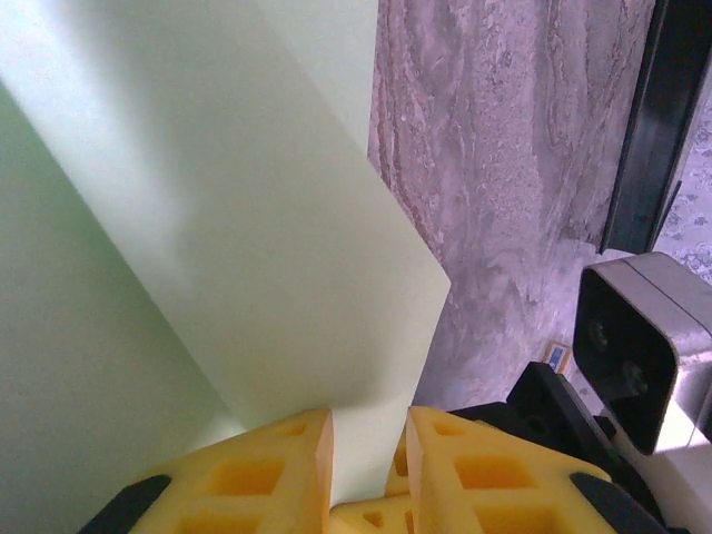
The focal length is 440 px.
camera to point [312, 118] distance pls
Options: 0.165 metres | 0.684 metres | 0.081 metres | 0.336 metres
0.081 metres
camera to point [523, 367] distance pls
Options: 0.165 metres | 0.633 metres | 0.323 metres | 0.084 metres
0.323 metres
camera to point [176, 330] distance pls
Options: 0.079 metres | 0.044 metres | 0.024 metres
0.079 metres
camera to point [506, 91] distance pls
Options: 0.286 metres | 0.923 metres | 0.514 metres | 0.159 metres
0.159 metres
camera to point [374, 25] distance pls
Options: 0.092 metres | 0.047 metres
0.092 metres
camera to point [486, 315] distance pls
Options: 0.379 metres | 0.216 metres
0.216 metres
